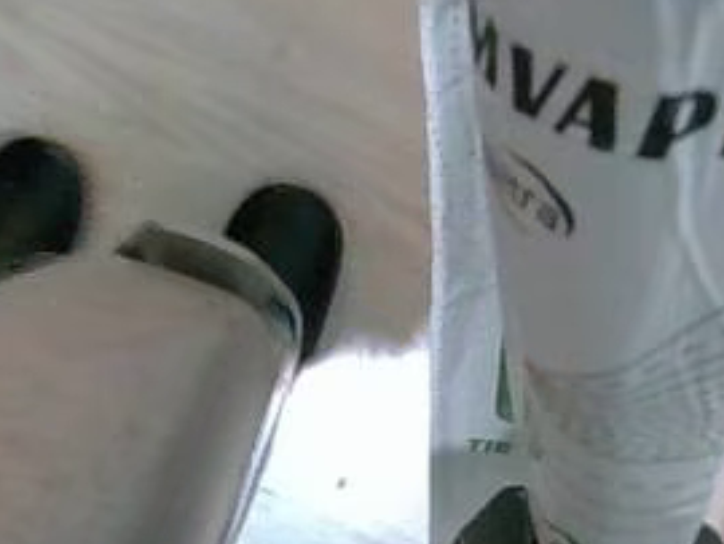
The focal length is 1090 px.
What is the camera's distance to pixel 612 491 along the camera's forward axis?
2.47 inches

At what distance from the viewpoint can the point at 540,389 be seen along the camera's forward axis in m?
0.061

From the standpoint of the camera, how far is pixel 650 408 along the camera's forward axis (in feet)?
0.191

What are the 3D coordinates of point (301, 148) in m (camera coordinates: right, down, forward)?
(-0.032, -0.067, 0.619)

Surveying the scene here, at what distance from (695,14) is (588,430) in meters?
0.023

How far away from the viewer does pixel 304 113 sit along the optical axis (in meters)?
0.618

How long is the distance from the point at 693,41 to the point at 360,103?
0.563 m

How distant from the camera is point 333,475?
631 mm

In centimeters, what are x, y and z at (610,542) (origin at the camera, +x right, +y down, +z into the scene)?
(1.5, 1.7, 6.6)

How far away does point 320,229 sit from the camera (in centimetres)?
60.5

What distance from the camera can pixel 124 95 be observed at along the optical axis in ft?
2.052

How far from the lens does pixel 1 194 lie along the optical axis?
622 mm

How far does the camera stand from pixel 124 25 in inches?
24.57

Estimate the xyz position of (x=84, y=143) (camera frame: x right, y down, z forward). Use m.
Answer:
(-0.150, -0.069, 0.629)
